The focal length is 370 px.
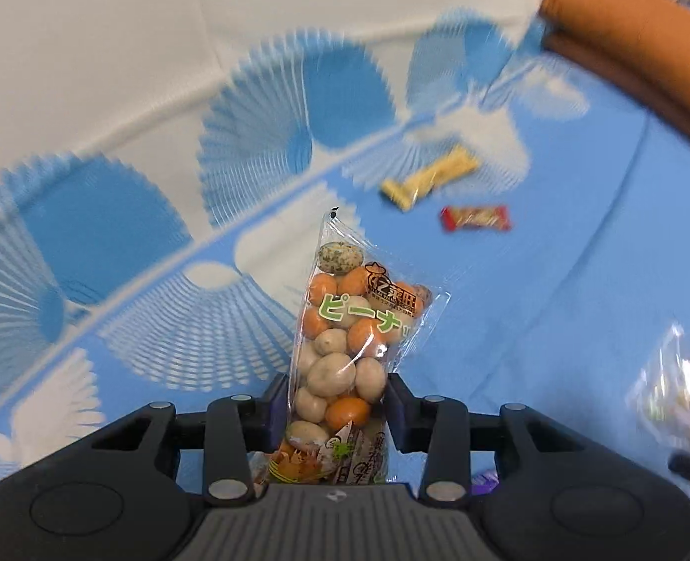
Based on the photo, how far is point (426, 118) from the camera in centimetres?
44.9

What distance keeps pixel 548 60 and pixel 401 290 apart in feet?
2.588

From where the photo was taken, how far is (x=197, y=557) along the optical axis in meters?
0.040

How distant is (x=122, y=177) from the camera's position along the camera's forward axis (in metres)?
0.255

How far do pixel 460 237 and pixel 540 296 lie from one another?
93 mm

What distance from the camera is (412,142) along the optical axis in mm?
424

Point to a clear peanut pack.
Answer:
(349, 337)

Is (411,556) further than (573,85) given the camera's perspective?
No

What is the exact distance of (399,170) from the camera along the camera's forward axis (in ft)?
1.295

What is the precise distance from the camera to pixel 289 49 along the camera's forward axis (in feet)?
1.006

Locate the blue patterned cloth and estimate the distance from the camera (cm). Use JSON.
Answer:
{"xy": [574, 307], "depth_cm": 28.4}

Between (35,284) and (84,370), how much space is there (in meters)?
0.089

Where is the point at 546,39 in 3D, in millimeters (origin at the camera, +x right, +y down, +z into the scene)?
(467, -563, 630)

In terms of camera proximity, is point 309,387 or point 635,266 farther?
point 635,266

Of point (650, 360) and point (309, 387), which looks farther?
point (650, 360)

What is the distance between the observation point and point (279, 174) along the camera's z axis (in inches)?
14.24

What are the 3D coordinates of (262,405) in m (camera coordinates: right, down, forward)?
(-0.024, 0.037, 0.102)

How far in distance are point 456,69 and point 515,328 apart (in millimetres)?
403

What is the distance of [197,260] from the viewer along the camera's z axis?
327mm
